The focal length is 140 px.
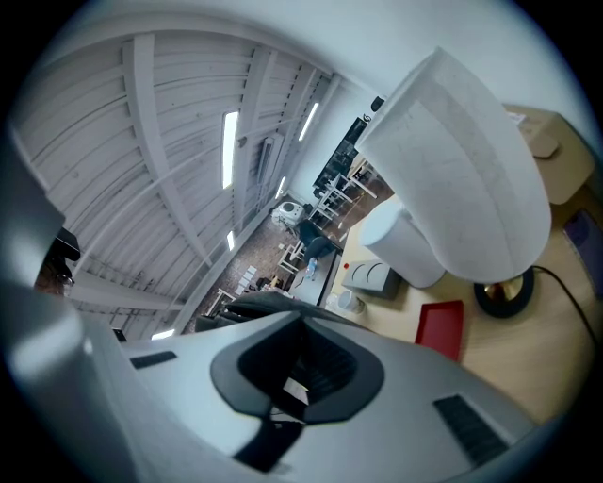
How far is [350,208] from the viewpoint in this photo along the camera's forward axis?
3935 millimetres

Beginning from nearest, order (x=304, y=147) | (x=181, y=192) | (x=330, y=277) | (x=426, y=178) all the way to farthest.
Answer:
(x=426, y=178), (x=330, y=277), (x=181, y=192), (x=304, y=147)

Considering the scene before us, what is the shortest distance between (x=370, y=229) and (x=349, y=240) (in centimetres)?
65.4

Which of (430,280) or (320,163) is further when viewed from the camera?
(320,163)

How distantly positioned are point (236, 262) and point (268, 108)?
417.7 centimetres

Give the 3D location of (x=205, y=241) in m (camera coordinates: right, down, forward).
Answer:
(-2.477, 0.093, 3.335)

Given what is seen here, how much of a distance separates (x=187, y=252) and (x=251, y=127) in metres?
2.953

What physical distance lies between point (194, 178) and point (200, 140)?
70.2 centimetres

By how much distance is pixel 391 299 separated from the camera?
14.76 inches

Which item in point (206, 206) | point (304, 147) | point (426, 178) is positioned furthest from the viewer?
point (304, 147)

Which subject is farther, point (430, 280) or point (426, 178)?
point (430, 280)

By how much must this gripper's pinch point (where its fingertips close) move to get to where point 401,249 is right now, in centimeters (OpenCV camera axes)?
(22.1, -3.0, 15.4)

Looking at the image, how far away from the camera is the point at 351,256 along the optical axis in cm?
77.8

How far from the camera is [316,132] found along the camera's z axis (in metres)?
4.141

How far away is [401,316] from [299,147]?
17.452 ft

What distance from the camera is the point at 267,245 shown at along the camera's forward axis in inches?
181.13

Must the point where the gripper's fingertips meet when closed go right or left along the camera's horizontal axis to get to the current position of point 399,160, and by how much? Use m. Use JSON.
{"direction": "right", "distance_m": 0.070}

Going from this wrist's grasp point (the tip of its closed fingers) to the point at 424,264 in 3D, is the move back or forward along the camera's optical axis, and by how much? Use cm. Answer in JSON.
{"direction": "forward", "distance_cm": 15.3}

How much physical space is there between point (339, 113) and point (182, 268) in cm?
610.7

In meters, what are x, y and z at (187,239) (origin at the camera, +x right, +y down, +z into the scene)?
(-2.310, 0.015, 2.482)

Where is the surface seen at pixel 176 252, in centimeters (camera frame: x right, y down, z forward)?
(-257.4, 29.0, 240.6)

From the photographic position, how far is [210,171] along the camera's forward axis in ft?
7.627

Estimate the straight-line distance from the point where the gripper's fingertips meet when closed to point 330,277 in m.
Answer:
0.885

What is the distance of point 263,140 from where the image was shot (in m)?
3.224

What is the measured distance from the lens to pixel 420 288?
0.310 meters

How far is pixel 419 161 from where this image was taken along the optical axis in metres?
0.063

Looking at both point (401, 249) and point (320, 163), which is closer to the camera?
point (401, 249)
